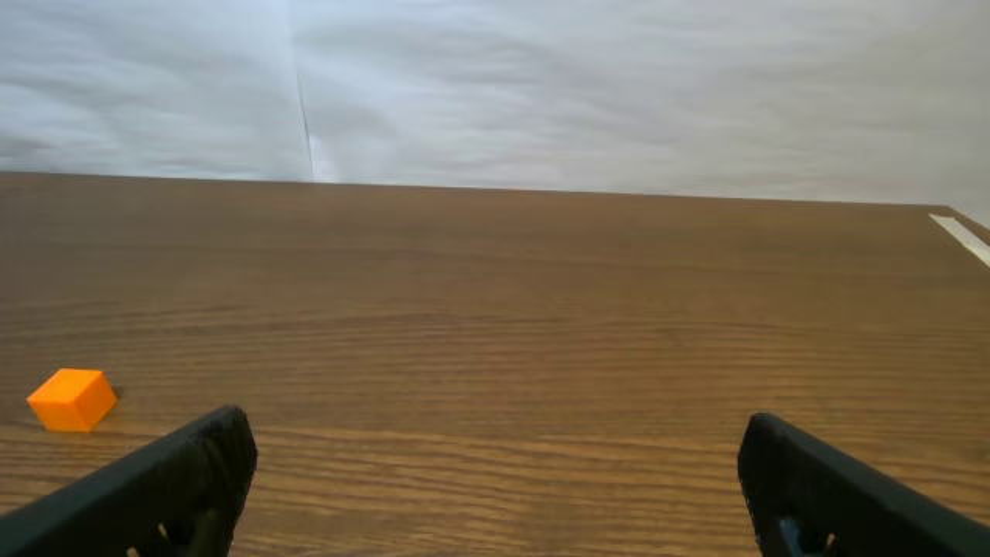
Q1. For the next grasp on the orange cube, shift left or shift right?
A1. left

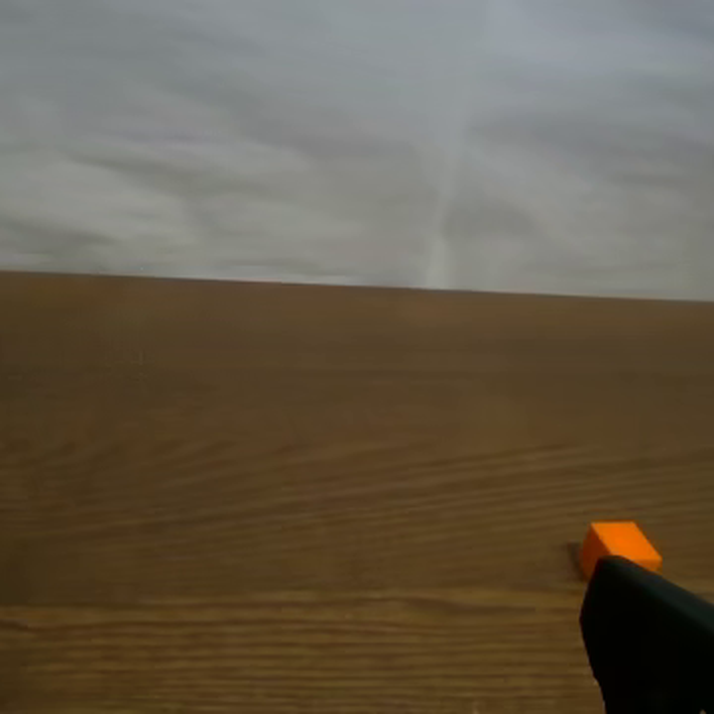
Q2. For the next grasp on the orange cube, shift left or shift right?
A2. right

